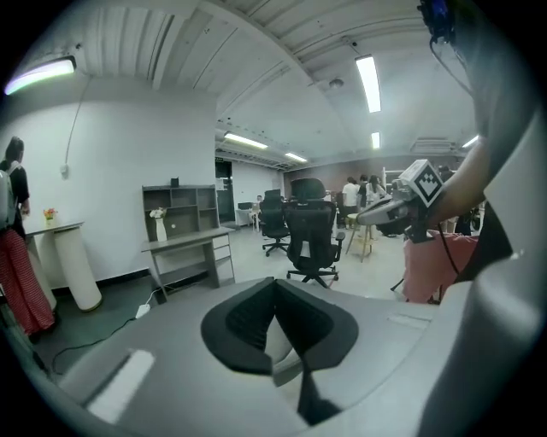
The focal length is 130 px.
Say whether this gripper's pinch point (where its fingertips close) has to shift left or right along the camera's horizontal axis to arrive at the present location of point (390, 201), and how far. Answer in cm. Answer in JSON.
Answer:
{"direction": "right", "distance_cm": 26.9}

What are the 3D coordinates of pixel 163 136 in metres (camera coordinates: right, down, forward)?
(-1.383, -1.040, 1.181)

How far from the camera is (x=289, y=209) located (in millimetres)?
1219

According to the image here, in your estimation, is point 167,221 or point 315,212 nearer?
point 315,212

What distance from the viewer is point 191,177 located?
5.025 ft

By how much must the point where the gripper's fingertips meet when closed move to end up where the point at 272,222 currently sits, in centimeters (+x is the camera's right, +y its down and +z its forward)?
(-0.9, 5.2, 262.9)

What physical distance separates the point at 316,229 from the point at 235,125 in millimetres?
3152

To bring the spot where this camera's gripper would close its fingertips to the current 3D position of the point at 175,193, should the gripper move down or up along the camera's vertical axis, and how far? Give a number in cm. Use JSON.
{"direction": "up", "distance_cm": 35.6}

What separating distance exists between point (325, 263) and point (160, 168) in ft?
7.156

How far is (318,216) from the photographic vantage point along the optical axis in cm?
108.8

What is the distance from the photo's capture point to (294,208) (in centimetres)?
118.6

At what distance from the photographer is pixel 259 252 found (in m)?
2.648

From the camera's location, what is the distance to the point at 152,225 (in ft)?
3.806

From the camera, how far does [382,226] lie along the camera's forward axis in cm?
23.8

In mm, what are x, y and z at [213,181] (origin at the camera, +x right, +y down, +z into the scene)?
(-878, -539, 1782)

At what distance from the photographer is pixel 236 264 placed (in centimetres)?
216.3

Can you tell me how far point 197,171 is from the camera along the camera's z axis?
5.236 ft

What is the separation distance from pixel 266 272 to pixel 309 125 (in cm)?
358.4

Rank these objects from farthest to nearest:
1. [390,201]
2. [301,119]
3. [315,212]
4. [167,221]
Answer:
1. [301,119]
2. [167,221]
3. [315,212]
4. [390,201]

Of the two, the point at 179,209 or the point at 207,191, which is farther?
the point at 207,191

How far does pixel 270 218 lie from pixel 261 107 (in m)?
2.389

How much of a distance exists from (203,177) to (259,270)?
5.345 ft

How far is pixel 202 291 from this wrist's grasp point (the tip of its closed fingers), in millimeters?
1796

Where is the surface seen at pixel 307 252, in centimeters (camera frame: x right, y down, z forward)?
(34.1, 34.1, 120.7)

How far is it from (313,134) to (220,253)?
394.0 centimetres

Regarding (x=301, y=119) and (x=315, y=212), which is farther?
(x=301, y=119)

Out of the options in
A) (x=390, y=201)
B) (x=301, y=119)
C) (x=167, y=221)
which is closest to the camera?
(x=390, y=201)
